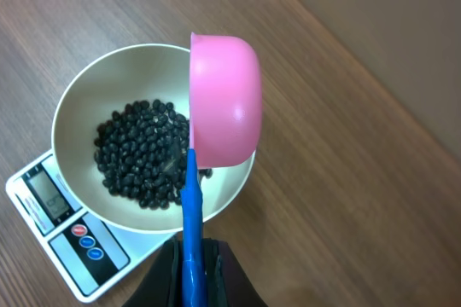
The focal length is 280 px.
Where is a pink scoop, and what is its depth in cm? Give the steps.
Position in the image: (224, 64)
Edge pixels: (189, 100), (261, 100)
Span in pixels = 261 - 189 = 72 px
True span: about 3.4 cm
Distance from the camera = focal length * true span / span in pixels = 280 * 3.4 / 72 = 13.2 cm
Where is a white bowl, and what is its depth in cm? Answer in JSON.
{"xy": [141, 72], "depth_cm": 27.5}
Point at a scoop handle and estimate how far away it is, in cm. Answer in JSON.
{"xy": [194, 277], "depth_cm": 7.3}
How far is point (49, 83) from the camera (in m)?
0.339
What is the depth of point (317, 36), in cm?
41.0
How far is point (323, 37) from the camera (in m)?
0.411
